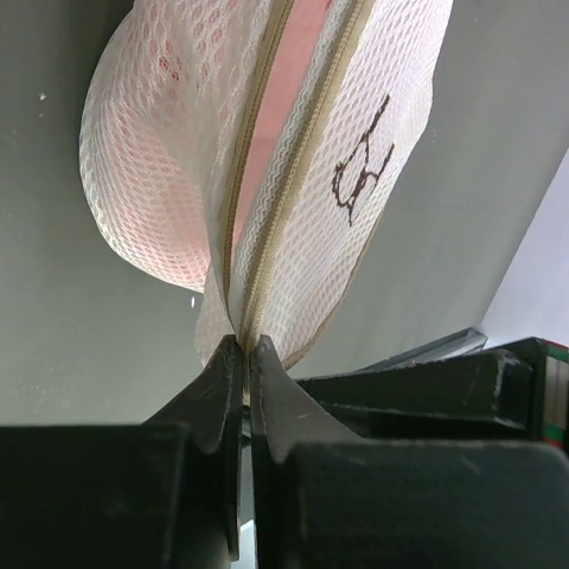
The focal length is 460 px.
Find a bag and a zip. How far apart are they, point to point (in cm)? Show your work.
Bag: pixel (251, 127), depth ≈ 12.6 cm
Zip: pixel (254, 307), depth ≈ 13.4 cm
Difference in the image plane ≈ 4.9 cm
Depth difference = 13.4 - 12.6 = 0.8 cm
Straight-line distance = √(difference in the image plane² + depth difference²) = √(4.9² + 0.8²) = 5.0 cm
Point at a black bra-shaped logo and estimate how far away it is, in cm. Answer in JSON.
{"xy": [368, 174], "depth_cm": 15.1}
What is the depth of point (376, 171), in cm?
15.4
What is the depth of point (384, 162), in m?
0.155
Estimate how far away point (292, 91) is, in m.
0.123
